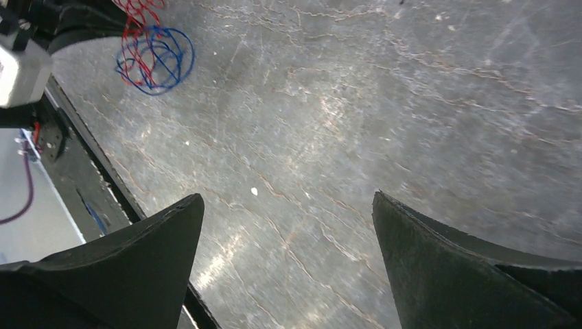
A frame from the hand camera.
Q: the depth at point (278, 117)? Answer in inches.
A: ~10.0in
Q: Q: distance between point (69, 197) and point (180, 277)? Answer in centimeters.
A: ~45.7cm
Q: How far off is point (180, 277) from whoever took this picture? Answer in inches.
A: ~4.7in
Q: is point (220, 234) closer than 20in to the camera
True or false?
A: true
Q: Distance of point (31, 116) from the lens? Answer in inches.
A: ~18.4in
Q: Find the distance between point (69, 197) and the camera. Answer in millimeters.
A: ~462mm
